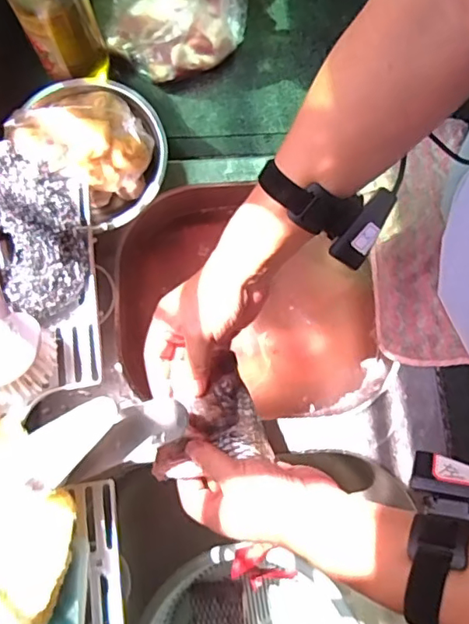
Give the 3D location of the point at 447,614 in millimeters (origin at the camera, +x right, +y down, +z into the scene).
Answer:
(126, 179, 331)

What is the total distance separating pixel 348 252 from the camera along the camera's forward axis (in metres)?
0.44

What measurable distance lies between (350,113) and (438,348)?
30.1cm

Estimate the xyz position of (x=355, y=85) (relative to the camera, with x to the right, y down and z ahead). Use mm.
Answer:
(82, -154, 352)

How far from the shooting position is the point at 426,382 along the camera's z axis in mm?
565

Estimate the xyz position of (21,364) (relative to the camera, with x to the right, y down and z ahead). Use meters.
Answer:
(-0.173, 0.042, 0.438)

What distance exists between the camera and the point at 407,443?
55.4 cm

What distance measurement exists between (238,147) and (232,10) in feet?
0.48

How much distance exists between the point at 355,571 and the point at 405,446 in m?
0.21

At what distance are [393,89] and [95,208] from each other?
0.35 metres

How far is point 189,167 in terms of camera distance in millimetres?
598

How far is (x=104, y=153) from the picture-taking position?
0.52 m

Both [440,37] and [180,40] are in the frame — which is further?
[180,40]

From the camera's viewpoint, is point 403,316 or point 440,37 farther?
point 403,316

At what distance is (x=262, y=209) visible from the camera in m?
0.42

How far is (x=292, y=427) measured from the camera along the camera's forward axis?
557 mm

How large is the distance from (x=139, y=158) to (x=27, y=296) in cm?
18.1

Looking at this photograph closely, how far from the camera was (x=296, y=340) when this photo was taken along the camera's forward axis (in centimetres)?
68.4

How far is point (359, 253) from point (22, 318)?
293 millimetres

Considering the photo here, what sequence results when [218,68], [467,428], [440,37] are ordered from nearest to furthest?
1. [440,37]
2. [467,428]
3. [218,68]

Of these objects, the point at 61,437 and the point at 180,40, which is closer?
the point at 61,437

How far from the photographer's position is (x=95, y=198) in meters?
0.57

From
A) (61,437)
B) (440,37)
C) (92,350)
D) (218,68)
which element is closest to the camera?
(440,37)
